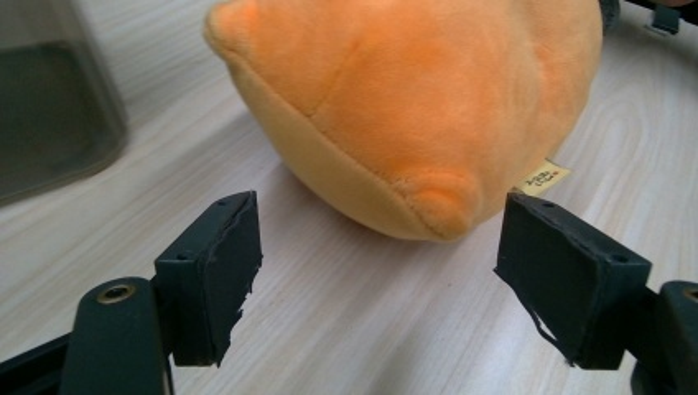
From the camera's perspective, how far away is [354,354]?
0.436 feet

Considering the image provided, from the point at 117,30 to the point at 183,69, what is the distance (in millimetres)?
65

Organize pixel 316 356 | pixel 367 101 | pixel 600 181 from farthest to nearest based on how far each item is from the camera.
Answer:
pixel 600 181 > pixel 316 356 > pixel 367 101

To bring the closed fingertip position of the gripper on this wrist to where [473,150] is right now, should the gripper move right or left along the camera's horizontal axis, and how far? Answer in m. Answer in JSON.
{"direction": "right", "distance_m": 0.029}

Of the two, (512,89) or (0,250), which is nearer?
(512,89)

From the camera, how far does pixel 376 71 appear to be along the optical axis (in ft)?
0.36

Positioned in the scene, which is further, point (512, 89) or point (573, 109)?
point (573, 109)

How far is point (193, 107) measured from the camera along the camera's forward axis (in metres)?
0.20

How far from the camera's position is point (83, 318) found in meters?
0.06

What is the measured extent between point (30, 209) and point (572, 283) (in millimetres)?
203

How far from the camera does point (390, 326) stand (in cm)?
14.0

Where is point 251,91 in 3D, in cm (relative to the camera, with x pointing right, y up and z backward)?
(-3.4, 3.7, -12.3)

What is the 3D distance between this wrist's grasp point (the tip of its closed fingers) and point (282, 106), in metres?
0.05

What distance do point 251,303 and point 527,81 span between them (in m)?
0.13

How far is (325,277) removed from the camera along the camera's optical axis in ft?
0.49

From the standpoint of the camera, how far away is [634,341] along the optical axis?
0.223 ft

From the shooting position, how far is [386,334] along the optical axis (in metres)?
0.14

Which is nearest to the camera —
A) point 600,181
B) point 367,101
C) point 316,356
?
point 367,101

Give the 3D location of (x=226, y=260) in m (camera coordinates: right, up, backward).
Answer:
(-0.027, -0.014, -0.077)

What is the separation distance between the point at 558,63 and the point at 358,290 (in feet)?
0.39

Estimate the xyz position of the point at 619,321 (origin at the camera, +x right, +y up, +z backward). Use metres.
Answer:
(0.052, -0.024, -0.068)

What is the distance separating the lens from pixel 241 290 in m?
0.09

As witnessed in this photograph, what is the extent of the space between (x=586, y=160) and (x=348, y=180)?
16.2 centimetres

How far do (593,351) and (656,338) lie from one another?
0.01m

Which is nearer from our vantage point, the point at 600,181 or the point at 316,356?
the point at 316,356

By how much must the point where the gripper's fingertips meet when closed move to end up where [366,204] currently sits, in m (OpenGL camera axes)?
(-0.004, 0.005, -0.009)

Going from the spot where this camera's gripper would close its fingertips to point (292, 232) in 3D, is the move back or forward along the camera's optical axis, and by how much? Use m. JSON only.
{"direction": "forward", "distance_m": 0.047}
